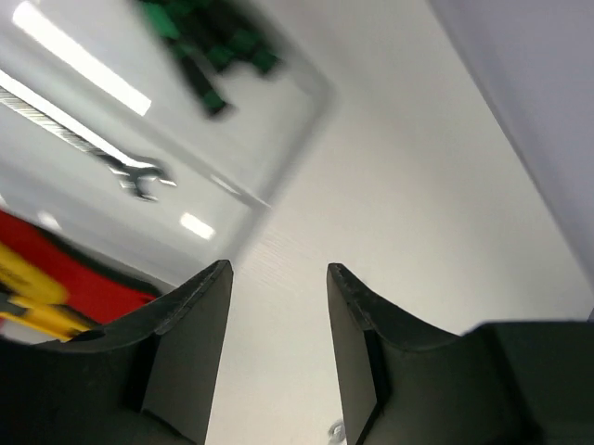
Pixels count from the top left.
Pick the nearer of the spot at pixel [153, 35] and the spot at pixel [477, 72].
the spot at pixel [153, 35]
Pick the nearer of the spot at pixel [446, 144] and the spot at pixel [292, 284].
the spot at pixel [292, 284]
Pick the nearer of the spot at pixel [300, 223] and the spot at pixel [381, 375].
the spot at pixel [381, 375]
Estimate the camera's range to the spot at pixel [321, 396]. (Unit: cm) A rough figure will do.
38 cm
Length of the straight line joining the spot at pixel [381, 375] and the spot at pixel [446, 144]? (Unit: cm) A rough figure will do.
39 cm
